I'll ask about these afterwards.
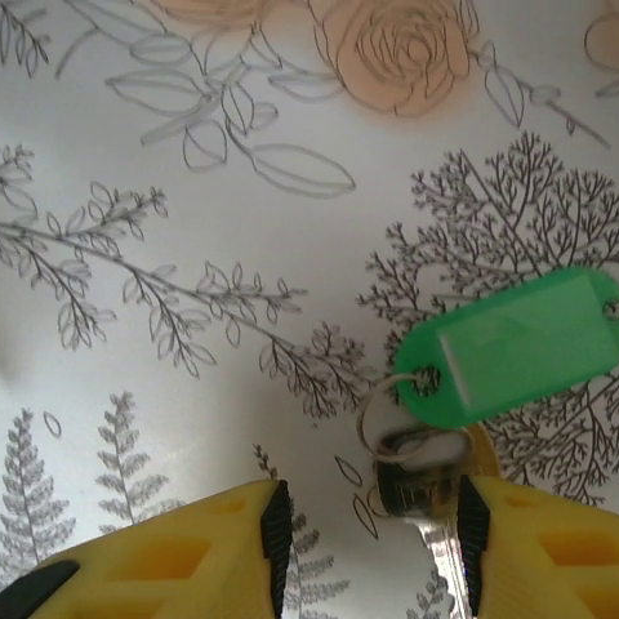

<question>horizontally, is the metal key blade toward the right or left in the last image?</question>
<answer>right</answer>
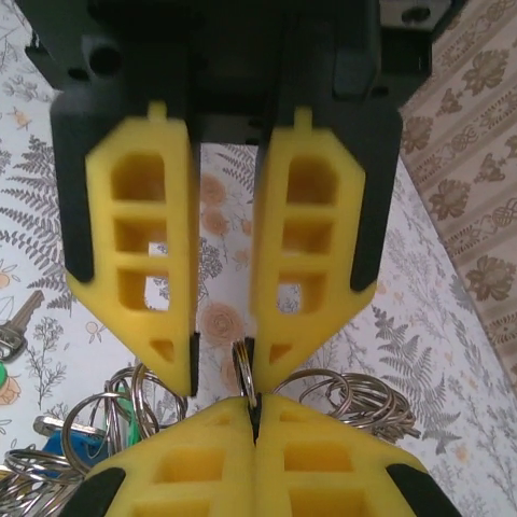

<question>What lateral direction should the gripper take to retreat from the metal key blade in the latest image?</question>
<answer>right</answer>
